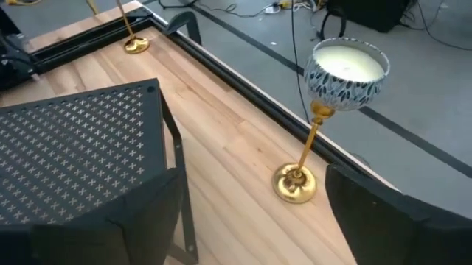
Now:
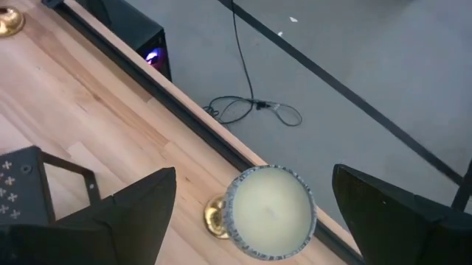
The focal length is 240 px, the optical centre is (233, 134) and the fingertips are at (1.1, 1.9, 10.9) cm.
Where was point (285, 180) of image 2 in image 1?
[357, 54]
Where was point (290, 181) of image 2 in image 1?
[361, 54]
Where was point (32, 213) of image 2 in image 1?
[150, 114]
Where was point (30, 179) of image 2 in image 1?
[152, 95]
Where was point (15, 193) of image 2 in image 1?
[141, 102]
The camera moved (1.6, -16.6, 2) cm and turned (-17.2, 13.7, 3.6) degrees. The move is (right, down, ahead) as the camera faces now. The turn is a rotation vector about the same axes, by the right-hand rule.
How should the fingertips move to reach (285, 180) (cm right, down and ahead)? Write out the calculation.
Same point in image 1: (357, 54)
Lens distortion: small
Without the rotation = (357, 54) rotated by (17.2, -13.7, -3.6) degrees = (297, -32)
Shift in y = -32 − 180 = -212 px
Pixels from centre = -32 − 134 = -166 px
Depth = (focal length × move down − pixels from centre × move ahead) / shift = (240 × (-16.6) − (-166) × 2) / (-212) = (-3984 − (-332)) / (-212) = -3652 / (-212) = 17.2 cm
Right of the camera = (x − centre x) × depth / focal length = (285 − 233) × 17.2 / 240 = 3.7 cm
Down from the camera = (y − centre y) × depth / focal length = (180 − 134) × 17.2 / 240 = 3.3 cm
From the fingertips = (right, down, depth) − fingertips = (3.7, 3.3, 17.2) − (1.1, 1.9, 10.9) = (2.6, 1.4, 6.3) cm
Is that point where the fingertips would close? no
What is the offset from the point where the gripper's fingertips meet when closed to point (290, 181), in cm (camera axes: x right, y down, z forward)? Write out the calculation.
Same point in image 1: (361, 54)
Lens distortion: small
Without the rotation = (361, 54) rotated by (17.2, -13.7, -3.6) degrees = (300, -32)
Shift in y = -32 − 181 = -213 px
Pixels from centre = -32 − 134 = -166 px
Depth = (focal length × move down − pixels from centre × move ahead) / shift = (240 × (-16.6) − (-166) × 2) / (-213) = (-3984 − (-332)) / (-213) = -3652 / (-213) = 17.1 cm
Right of the camera = (x − centre x) × depth / focal length = (290 − 233) × 17.1 / 240 = 4.1 cm
Down from the camera = (y − centre y) × depth / focal length = (181 − 134) × 17.1 / 240 = 3.3 cm
From the fingertips = (right, down, depth) − fingertips = (4.1, 3.3, 17.1) − (1.1, 1.9, 10.9) = (3.0, 1.4, 6.2) cm
Is that point where the fingertips would close? no
